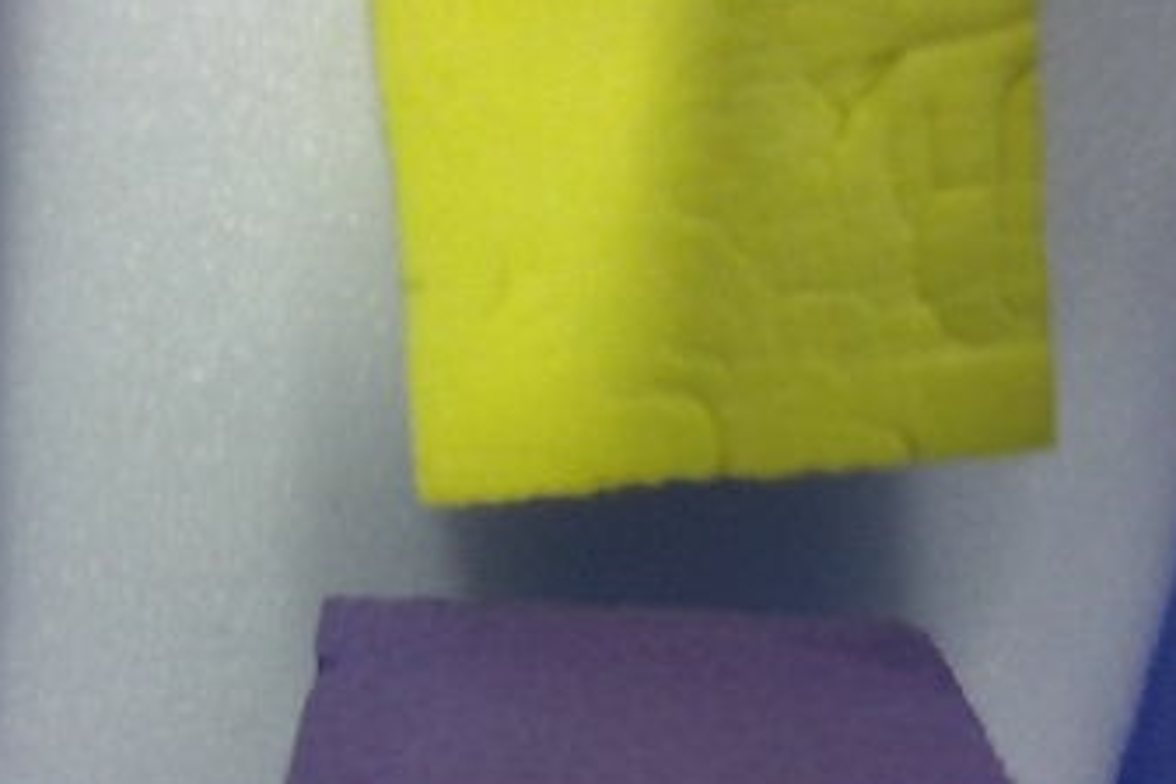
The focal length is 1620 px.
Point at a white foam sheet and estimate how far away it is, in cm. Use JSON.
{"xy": [131, 432], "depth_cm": 20.8}
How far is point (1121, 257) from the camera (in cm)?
20.9
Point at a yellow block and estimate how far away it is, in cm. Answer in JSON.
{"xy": [708, 22], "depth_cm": 14.2}
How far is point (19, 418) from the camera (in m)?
0.207
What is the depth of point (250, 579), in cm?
21.2
